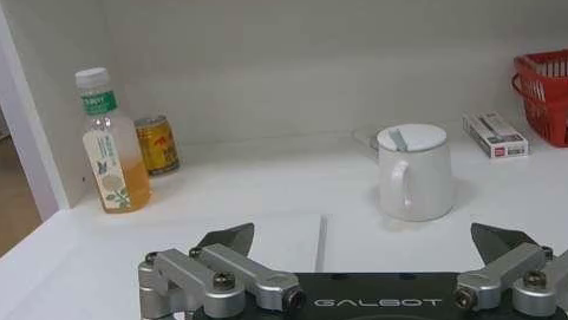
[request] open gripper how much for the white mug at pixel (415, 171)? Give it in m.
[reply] 0.087
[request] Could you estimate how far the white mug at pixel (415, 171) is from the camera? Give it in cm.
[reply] 53.5
